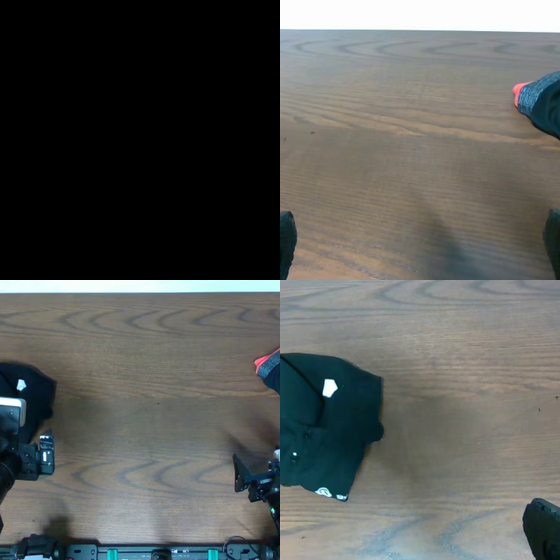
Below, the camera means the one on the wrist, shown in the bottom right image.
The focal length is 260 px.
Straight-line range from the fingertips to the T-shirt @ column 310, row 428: 31.0 cm.
